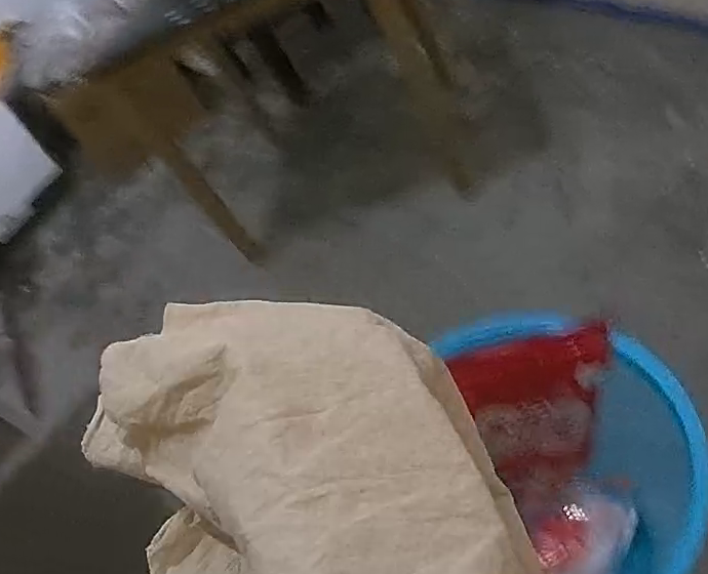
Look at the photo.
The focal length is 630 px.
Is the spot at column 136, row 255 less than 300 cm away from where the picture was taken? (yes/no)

Yes

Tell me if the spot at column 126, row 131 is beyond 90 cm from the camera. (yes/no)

Yes

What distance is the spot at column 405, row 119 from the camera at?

108.4 cm

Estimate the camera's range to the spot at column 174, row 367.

10.6 cm

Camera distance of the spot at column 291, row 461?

8.5 cm

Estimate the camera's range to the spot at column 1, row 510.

90.7 cm

